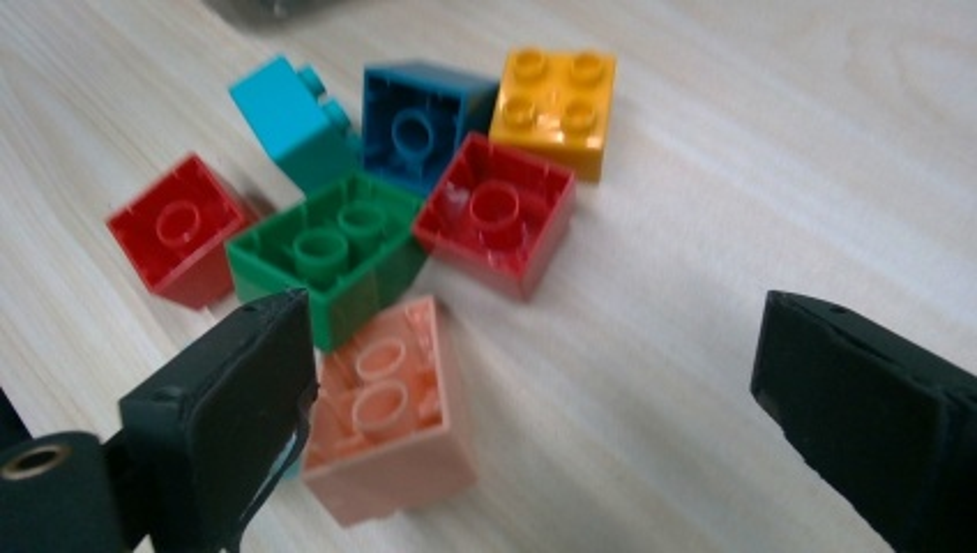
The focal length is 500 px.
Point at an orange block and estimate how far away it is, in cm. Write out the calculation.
Location: (551, 118)
Opposite edges: (499, 102), (606, 119)
Size in pixels = sqrt((606 - 499)**2 + (119 - 102)**2) = 108 px
Real size ~ 2.9 cm
Depth = focal length * real size / size in pixels = 500 * 2.9 / 108 = 13.4 cm
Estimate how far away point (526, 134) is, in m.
0.136
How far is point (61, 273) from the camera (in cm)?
16.7
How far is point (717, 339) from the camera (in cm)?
13.0
